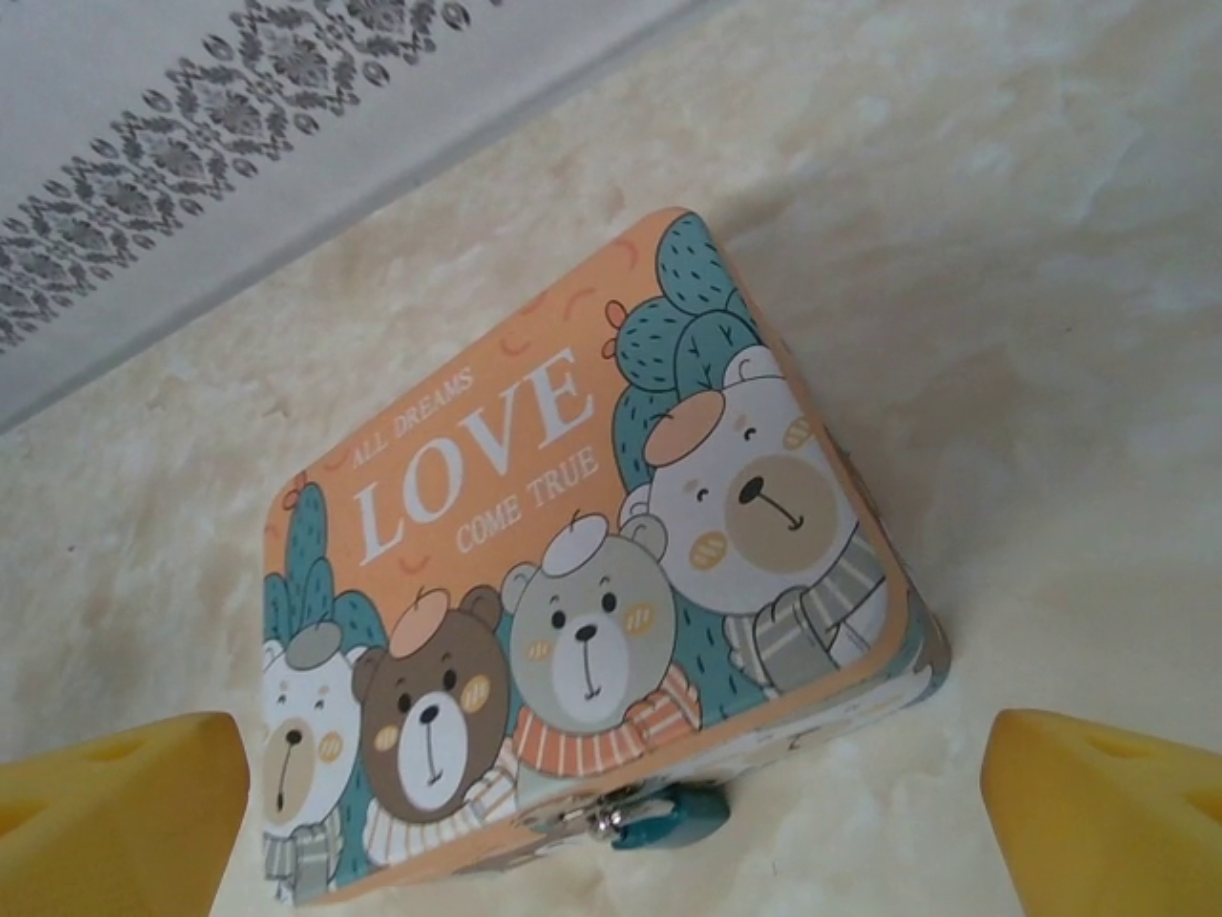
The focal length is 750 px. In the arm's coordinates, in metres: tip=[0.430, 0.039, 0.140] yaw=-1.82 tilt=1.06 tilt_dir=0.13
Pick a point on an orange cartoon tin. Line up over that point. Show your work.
Orange cartoon tin: at (596, 568)
Going straight down, the gripper lands at: (891, 807)
Gap right in the image ≈ -0.037 m
Gap up in the image ≈ 0.047 m
Image right, in the arm's axes = (cos(yaw), sin(yaw)) = (cos(-1.82), sin(-1.82)) = (-0.247, -0.969)
Image up, in the arm's axes = (-sin(yaw), cos(yaw)) = (0.969, -0.247)
Move = gap right × image right + gap up × image up = -0.037 × (-0.247, -0.969) + 0.047 × (0.969, -0.247) = (0.055, 0.024) m
New position = tip + move = (0.430, 0.039) + (0.055, 0.024) = (0.485, 0.063) m
Distance to move = √(0.055² + 0.024²) = 0.060 m
Lined up already (within 0.02 m)? 0.060 ≥ 0.02, so no
